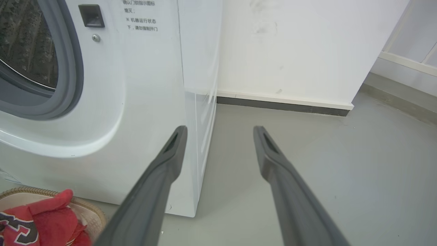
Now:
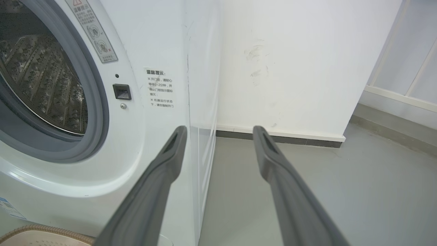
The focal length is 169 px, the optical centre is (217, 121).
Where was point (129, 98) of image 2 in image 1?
[102, 25]
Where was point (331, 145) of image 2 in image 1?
[338, 113]
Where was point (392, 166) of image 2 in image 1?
[399, 136]
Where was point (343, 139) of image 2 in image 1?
[351, 107]
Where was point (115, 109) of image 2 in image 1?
[87, 44]
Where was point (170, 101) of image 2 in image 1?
[153, 21]
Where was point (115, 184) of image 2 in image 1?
[100, 142]
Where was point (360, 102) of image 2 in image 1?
[371, 71]
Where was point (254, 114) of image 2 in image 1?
[258, 78]
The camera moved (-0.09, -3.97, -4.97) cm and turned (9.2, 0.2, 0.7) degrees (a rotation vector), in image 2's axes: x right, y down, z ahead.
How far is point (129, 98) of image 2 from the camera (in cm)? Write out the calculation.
Match in image 1: (102, 25)
Lens distortion: small
Corrected for the turn = (102, 25) rotated by (-9.2, -0.2, -0.7) degrees = (109, 59)
Shift in y = 59 - 98 = -39 px
Pixels from centre = 59 - 121 = -62 px
Depth = (focal length · move down - pixels from centre · move ahead) / shift = (169 · (-3.97) - (-62) · (-4.97)) / (-39) = (-670.93 - 308.14) / (-39) = -979.07 / (-39) = 25.1 cm
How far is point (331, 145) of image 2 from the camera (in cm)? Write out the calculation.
Match in image 1: (338, 113)
Lens distortion: small
Corrected for the turn = (338, 113) rotated by (-9.2, -0.2, -0.7) degrees = (338, 139)
Shift in x = 338 - 331 = 7 px, too small to triangulate
Estimated depth ≈ 91.7 cm
